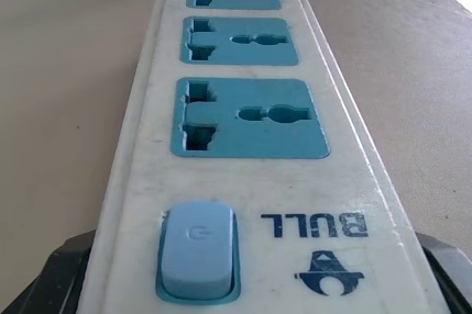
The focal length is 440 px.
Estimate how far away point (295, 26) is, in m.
0.133
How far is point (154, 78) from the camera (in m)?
0.109
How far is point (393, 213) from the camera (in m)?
0.075
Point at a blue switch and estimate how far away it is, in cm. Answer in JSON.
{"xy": [195, 275], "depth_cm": 6.4}
